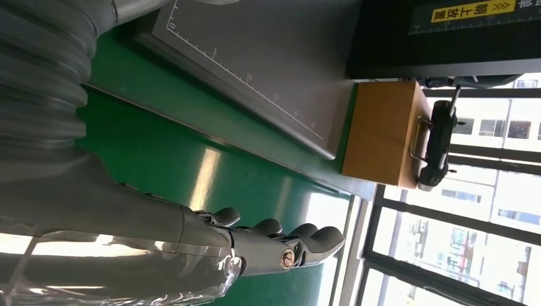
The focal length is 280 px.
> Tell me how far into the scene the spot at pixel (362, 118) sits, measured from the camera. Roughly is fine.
51 cm
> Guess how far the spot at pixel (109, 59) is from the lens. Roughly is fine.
19 cm
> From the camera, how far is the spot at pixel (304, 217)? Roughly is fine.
47 cm
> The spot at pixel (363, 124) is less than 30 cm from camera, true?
no
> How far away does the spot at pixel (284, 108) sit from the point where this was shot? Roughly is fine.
31 cm
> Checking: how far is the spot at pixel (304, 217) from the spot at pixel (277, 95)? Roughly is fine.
25 cm
